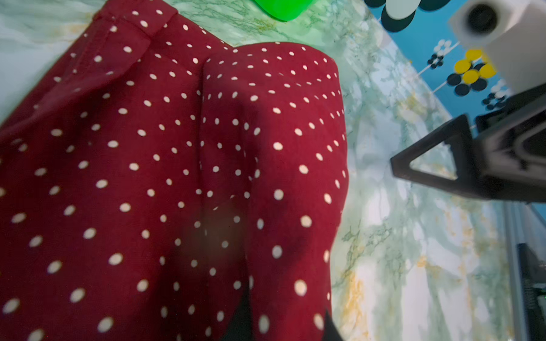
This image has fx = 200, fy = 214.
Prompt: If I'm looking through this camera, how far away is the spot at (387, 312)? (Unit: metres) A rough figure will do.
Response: The spot at (387, 312) sits about 0.16 m away.

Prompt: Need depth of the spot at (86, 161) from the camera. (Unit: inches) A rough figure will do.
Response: 4 in, roughly.

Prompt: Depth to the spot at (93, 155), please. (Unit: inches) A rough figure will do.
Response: Approximately 4 in.

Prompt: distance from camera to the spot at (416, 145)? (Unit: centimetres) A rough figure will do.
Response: The camera is 17 cm from the spot at (416, 145).

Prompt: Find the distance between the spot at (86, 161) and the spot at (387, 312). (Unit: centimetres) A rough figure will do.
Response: Around 21 cm, point to point.

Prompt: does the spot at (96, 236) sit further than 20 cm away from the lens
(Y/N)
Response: N

